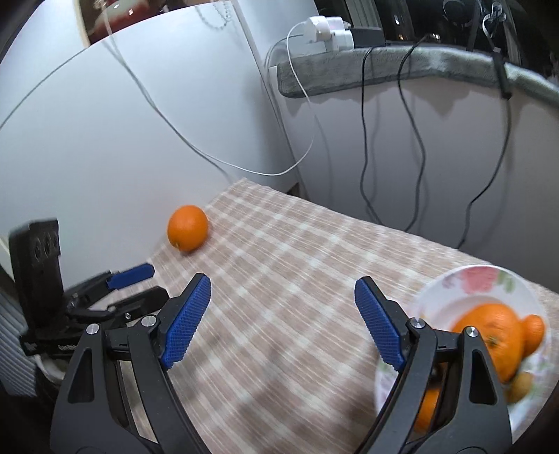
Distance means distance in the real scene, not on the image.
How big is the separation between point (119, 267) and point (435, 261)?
1.564 ft

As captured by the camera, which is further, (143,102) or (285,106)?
(285,106)

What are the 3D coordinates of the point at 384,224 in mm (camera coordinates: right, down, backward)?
(245, 9, -469)

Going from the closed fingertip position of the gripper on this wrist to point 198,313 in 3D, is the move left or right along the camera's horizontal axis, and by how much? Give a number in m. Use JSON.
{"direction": "left", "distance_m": 0.040}

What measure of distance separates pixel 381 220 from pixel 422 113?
27.5 centimetres

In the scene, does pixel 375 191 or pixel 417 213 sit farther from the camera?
pixel 375 191

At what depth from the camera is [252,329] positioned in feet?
0.651

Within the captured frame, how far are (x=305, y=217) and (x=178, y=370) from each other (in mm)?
252

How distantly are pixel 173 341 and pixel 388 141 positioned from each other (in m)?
0.401

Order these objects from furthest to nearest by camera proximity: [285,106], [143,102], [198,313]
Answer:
1. [285,106]
2. [143,102]
3. [198,313]

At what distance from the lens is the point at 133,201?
30.2 centimetres

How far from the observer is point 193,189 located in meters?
0.382

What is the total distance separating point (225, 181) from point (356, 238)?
29.6 centimetres

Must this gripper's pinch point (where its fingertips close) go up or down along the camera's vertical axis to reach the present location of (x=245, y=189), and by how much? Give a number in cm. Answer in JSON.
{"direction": "up", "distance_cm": 9.4}

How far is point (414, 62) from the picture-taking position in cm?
19.3

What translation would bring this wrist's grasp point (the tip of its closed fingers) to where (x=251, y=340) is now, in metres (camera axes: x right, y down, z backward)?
(-0.031, 0.083, -0.061)

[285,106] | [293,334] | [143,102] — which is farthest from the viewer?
[285,106]

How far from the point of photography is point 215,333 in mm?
205

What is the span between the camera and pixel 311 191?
0.586 metres

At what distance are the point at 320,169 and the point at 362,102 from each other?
21.6 cm

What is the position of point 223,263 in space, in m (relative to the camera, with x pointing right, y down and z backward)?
(-0.077, 0.057, -0.278)

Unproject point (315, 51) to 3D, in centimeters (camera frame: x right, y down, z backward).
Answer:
(7.2, -35.8, -34.7)

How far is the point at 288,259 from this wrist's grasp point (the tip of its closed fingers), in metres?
0.121

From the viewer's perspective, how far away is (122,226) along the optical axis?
29.7 centimetres

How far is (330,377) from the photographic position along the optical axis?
14.3cm

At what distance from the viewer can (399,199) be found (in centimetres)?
39.7
